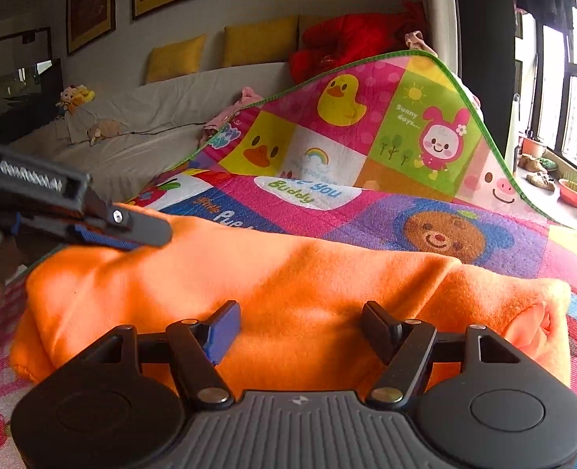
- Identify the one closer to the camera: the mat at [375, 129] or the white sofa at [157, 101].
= mat
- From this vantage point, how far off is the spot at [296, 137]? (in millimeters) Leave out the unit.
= 648
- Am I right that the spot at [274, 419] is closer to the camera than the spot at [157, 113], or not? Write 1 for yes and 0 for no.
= 1
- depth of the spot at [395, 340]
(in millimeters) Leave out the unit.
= 91
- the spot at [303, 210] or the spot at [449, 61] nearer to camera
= spot at [303, 210]
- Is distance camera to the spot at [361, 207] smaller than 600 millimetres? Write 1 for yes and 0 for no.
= 1
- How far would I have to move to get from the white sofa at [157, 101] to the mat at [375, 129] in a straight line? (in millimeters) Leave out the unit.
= 1353
